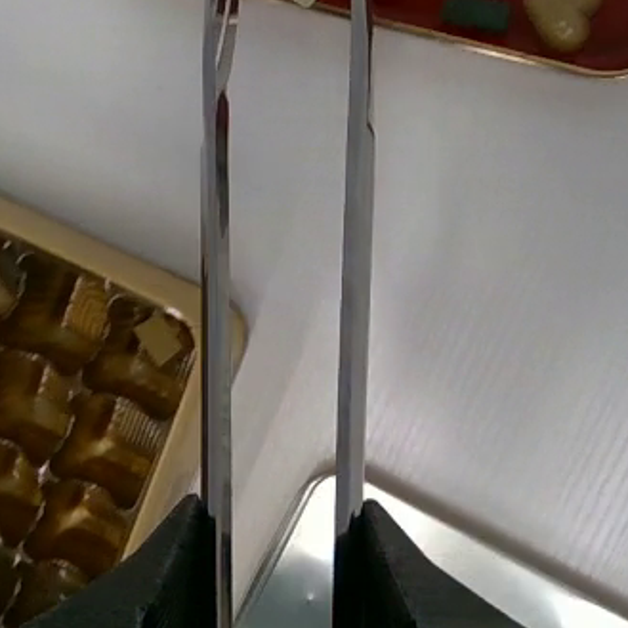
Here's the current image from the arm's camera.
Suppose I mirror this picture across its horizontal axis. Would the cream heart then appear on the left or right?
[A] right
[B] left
[A]
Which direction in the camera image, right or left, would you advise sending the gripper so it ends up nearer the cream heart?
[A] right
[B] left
[A]
